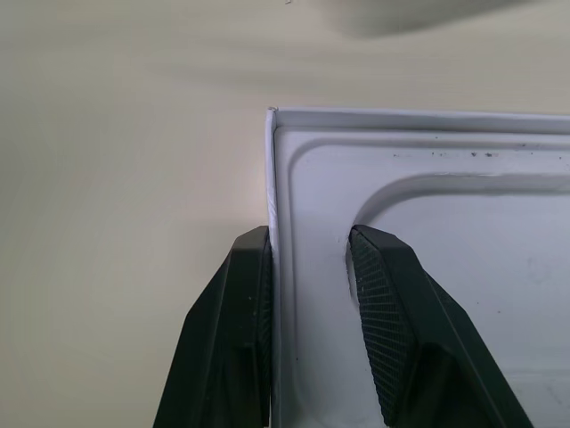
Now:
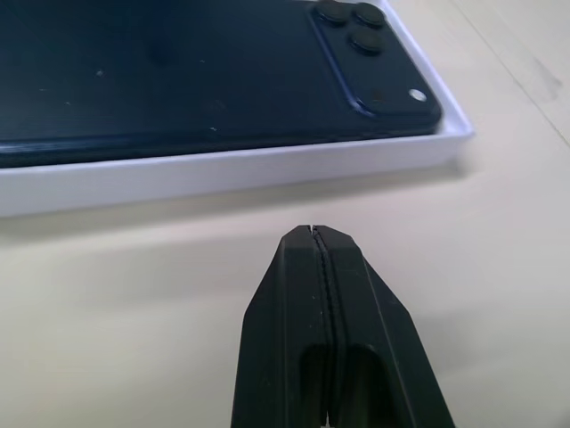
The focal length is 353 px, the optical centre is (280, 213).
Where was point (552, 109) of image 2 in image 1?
out of view
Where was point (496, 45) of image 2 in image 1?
out of view
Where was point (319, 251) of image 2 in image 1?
on the gripper
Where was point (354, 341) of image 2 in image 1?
on the gripper
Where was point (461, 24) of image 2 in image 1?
out of view
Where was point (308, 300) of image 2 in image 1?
on the gripper
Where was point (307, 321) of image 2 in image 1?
on the gripper
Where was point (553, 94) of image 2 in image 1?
out of view
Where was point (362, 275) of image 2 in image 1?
on the gripper
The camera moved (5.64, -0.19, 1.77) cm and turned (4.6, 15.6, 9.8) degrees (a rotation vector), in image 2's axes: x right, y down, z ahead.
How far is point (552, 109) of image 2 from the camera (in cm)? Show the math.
Match in image 1: out of view, so can't triangulate
Depth by eye ≈ 20.4 cm
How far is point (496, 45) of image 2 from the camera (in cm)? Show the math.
Match in image 1: out of view, so can't triangulate
Depth by eye ≈ 22.6 cm
